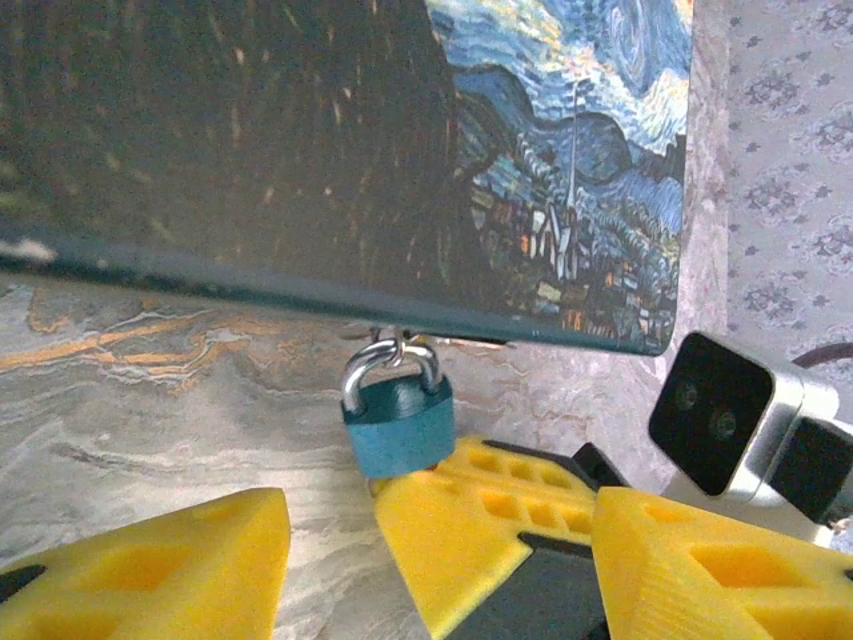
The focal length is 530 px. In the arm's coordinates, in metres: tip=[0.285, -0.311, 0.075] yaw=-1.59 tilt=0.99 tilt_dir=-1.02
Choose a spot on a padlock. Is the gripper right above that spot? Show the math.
Padlock: at (397, 415)
Spot straight below the gripper: (253, 464)
Error right in the image ≈ 0.012 m
Error up in the image ≈ 0.014 m
Image right, in the arm's axes = (cos(yaw), sin(yaw)) = (cos(-1.59), sin(-1.59)) = (-0.019, -1.000)
Image up, in the arm's axes = (-sin(yaw), cos(yaw)) = (1.000, -0.019)
Move = error right * image right + error up * image up = 0.012 * (-0.019, -1.000) + 0.014 * (1.000, -0.019) = (0.014, -0.012) m
Goal = tip + move = (0.285, -0.311) + (0.014, -0.012) = (0.299, -0.323) m
Length of the move = sqrt(0.014^2 + (-0.012)^2) = 0.018 m
Lined up (within 0.02 m)? 0.018 < 0.02, so yes
